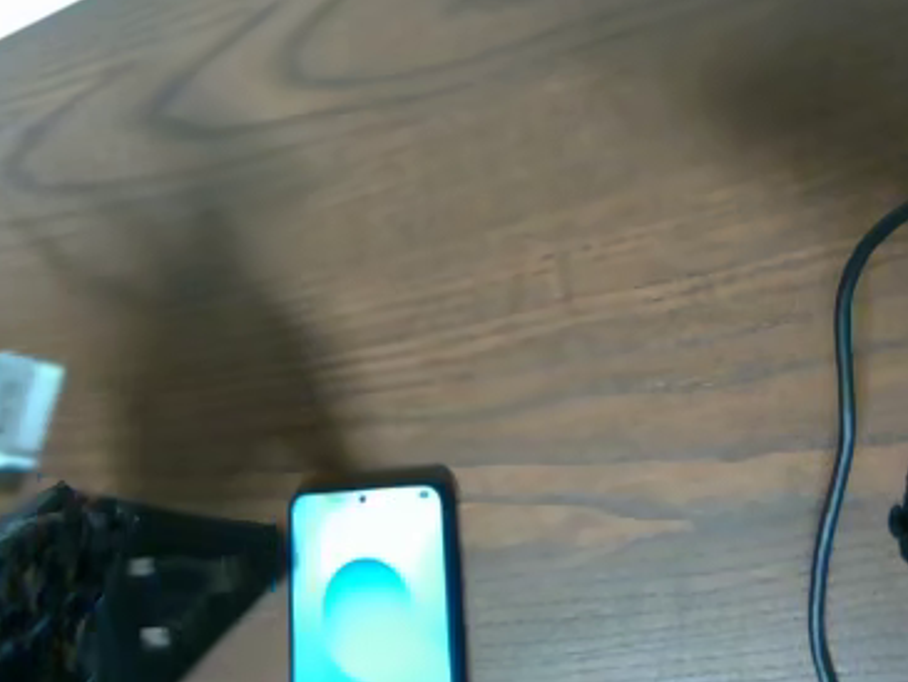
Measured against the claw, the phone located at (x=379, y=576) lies left.
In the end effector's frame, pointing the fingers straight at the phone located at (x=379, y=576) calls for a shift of 1.4 inches to the left and 7.1 inches down.
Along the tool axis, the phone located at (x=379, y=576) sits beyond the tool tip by 6.3 inches.
